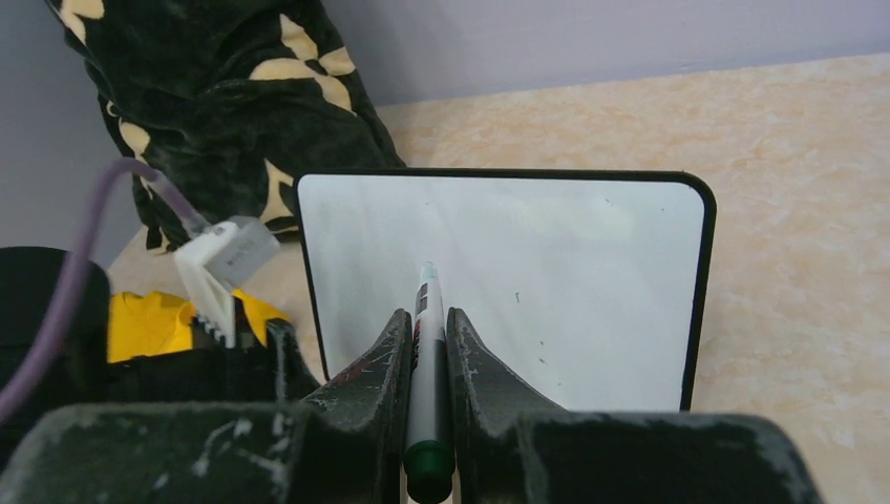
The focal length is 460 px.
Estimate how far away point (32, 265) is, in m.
0.191
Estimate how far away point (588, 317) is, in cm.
30.5
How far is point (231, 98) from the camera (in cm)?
48.1
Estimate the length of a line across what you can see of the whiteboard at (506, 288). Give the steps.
Actual size ≈ 30.2 cm
Edge pixels: (310, 284), (703, 293)
Size in pixels = sqrt((703 - 310)^2 + (293 - 284)^2) = 393 px
